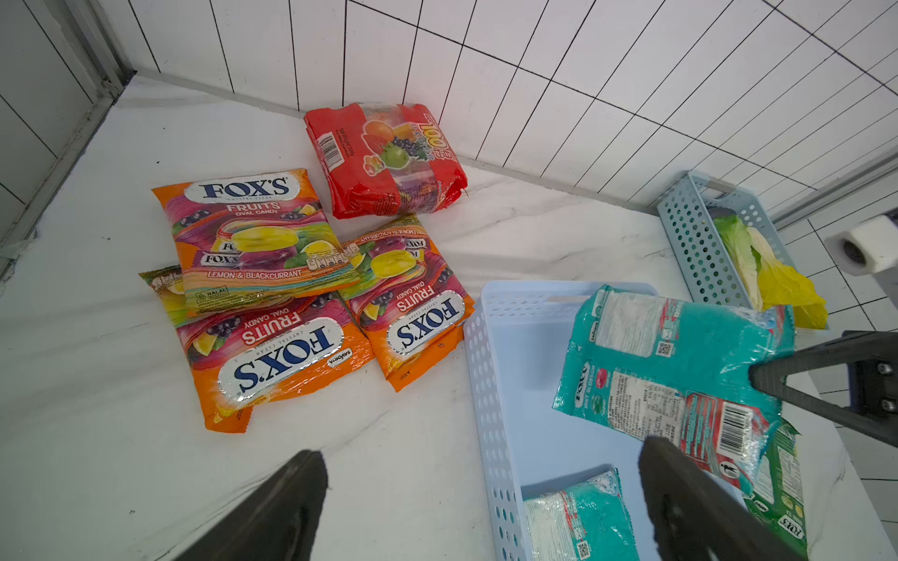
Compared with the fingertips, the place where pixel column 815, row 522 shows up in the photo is lower.
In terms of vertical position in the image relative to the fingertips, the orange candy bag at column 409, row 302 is further up.
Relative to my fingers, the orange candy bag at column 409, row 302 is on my left.
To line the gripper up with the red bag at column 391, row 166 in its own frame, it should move 8 cm to the left and 3 cm up.
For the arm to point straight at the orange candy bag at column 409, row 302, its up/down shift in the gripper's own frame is 8 cm down.
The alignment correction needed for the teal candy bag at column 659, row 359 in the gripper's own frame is 17 cm to the right and 9 cm down.
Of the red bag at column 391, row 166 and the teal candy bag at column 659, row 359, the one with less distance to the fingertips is the teal candy bag.
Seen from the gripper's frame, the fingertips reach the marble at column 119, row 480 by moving 25 cm to the left, 13 cm down and 8 cm forward.
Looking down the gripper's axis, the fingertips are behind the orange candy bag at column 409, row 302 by 23 cm.
